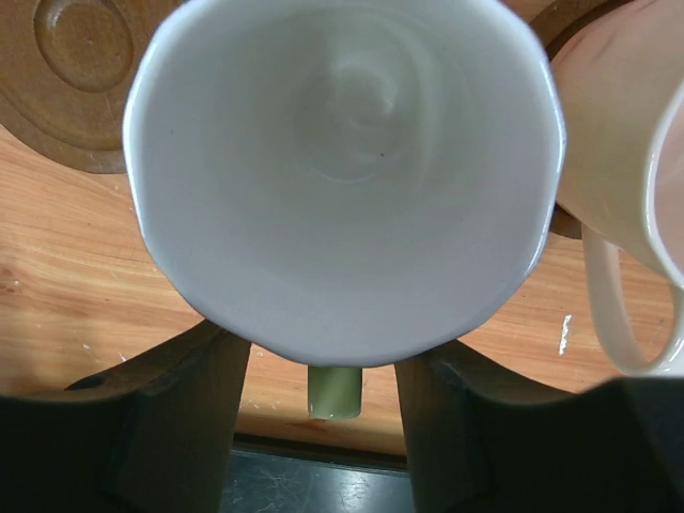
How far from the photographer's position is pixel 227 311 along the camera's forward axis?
0.089m

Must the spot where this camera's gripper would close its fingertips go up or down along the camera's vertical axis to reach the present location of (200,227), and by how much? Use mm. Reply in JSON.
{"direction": "up", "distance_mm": 25}

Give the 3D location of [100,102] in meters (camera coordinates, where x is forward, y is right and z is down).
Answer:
(0.180, -0.104, -0.066)

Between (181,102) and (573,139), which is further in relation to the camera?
(573,139)

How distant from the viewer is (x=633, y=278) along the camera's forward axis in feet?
0.700

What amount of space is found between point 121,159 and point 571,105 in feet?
0.601

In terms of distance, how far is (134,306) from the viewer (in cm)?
23.1

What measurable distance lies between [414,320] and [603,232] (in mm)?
82

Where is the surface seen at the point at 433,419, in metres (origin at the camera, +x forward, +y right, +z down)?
(0.087, 0.020, 0.035)

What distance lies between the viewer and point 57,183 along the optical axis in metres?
0.204

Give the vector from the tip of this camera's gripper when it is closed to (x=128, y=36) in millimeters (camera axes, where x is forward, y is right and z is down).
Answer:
(21, -80, -109)

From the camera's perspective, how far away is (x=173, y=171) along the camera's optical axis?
85mm

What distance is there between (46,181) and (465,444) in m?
0.225

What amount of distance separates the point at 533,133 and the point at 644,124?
42mm

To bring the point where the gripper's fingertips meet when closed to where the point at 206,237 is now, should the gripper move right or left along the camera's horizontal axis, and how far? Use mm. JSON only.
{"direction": "left", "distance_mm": 22}

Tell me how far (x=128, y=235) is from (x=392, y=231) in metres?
0.162

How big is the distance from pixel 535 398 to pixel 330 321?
0.045 metres

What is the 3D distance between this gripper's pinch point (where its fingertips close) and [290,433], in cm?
15.2

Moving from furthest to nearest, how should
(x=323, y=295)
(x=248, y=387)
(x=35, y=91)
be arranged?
(x=248, y=387) → (x=35, y=91) → (x=323, y=295)

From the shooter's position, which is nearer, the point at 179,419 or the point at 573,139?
the point at 179,419

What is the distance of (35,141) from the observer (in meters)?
0.186

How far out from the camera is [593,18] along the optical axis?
6.28 inches

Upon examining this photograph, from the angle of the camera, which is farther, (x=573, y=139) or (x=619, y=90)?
(x=573, y=139)

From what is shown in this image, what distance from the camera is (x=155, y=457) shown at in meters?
0.071

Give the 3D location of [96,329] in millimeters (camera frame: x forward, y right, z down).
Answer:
(239, -140, 44)

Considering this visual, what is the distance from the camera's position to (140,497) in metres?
0.070

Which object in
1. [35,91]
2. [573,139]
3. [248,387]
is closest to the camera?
[573,139]
